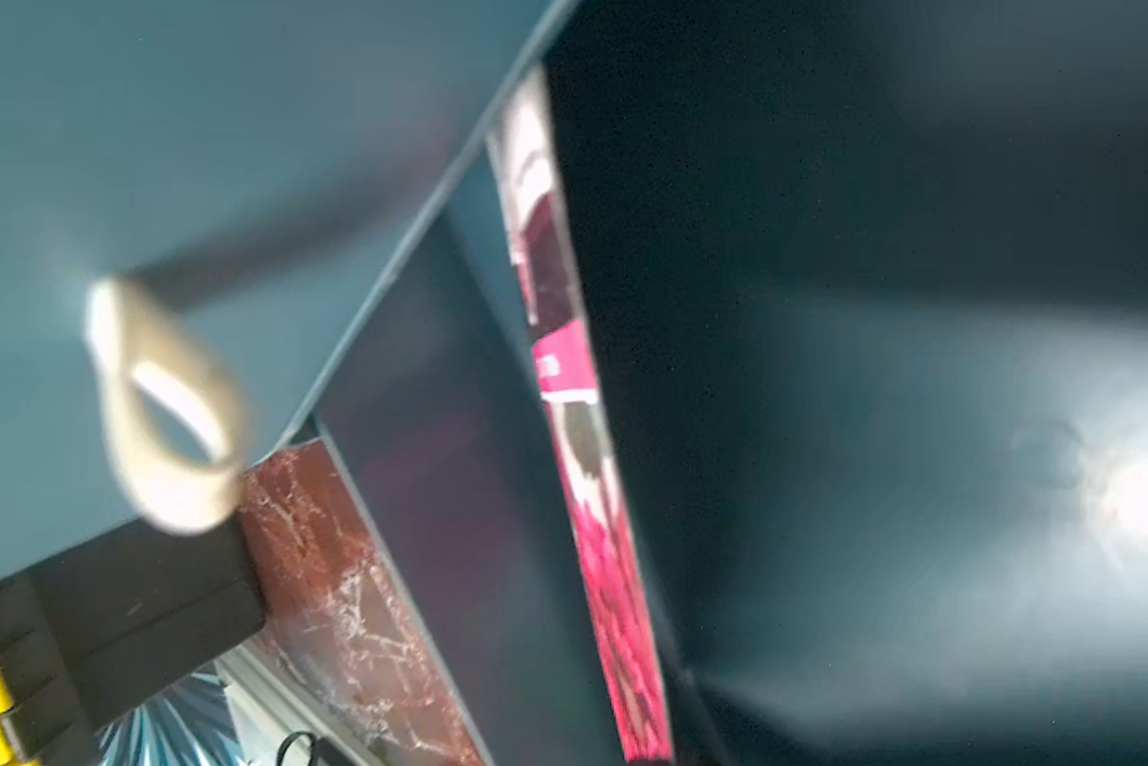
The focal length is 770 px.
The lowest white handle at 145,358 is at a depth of 3.0 inches.
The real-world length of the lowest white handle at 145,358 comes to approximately 0.9 inches.
